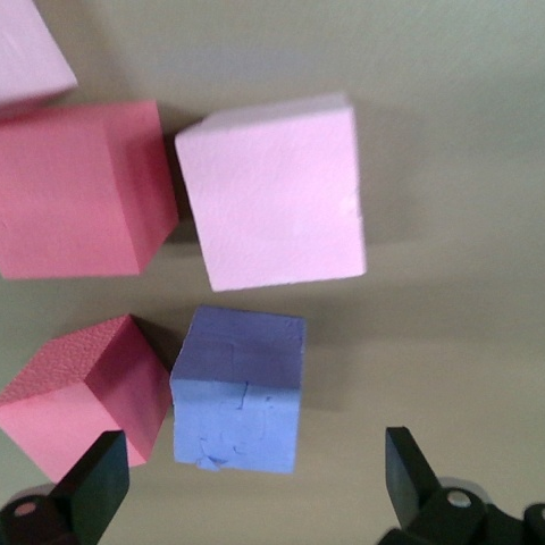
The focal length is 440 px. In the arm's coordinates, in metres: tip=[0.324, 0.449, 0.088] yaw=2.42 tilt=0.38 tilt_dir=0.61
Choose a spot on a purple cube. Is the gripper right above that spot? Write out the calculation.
Purple cube: at (236, 390)
Going straight down, the gripper lands at: (280, 304)
Gap right in the picture ≈ -0.015 m
Gap up in the picture ≈ -0.010 m
Picture right, in the arm's axes = (cos(yaw), sin(yaw)) = (cos(2.42), sin(2.42)) = (-0.751, 0.661)
Picture up, in the arm's axes = (-sin(yaw), cos(yaw)) = (-0.661, -0.751)
Move = gap right × picture right + gap up × picture up = -0.015 × (-0.751, 0.661) + (-0.010) × (-0.661, -0.751) = (0.018, -0.002) m
Target = tip + move = (0.324, 0.449) + (0.018, -0.002) = (0.342, 0.447) m
Distance to move = √(0.018² + (-0.002)²) = 0.018 m
Lined up (within 0.02 m)? 0.018 < 0.02, so yes
